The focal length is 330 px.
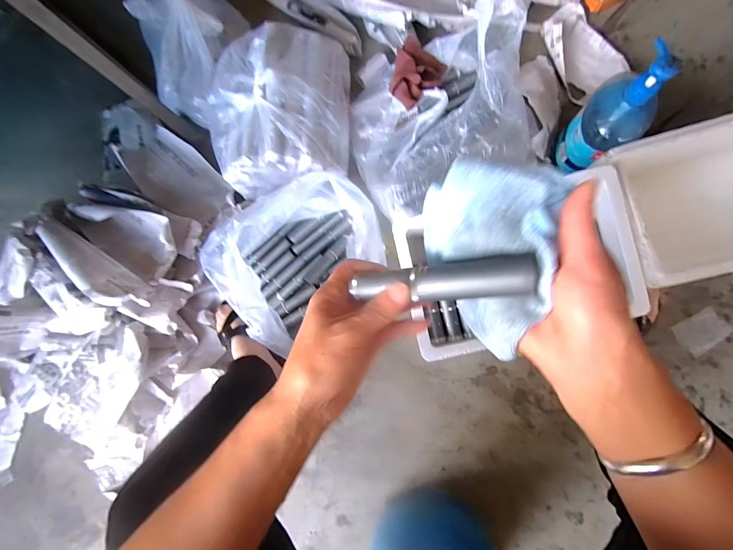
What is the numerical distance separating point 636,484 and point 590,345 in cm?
8.8

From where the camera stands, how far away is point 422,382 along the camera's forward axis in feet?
2.202

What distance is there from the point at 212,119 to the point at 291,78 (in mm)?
183

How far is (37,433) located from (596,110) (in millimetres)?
1283

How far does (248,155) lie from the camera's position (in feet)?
2.113

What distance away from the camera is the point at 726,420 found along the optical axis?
60.9 centimetres

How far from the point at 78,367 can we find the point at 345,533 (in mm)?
620

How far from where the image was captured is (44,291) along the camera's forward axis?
64.9 cm

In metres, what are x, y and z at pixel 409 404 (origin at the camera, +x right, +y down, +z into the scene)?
(0.086, 0.261, 0.674)

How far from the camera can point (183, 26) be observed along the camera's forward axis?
641mm

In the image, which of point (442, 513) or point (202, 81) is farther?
point (202, 81)

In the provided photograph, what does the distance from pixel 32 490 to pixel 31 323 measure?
0.370 metres

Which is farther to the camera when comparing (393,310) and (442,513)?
(442,513)

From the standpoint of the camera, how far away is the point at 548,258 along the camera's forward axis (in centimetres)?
20.8

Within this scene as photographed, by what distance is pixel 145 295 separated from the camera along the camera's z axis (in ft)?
2.020

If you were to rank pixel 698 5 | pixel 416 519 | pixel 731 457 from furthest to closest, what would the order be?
pixel 698 5
pixel 416 519
pixel 731 457

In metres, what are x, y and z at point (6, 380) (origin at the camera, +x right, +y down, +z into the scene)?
(-0.824, 0.242, 0.761)

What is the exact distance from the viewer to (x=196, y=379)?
706mm

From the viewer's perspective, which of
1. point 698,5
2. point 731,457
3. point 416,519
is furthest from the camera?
point 698,5

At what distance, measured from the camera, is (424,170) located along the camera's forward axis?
645 millimetres

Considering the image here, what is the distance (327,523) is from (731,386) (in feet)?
2.627

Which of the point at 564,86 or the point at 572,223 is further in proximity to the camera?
the point at 564,86

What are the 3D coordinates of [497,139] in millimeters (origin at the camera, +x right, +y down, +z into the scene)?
(236, -246, 607)
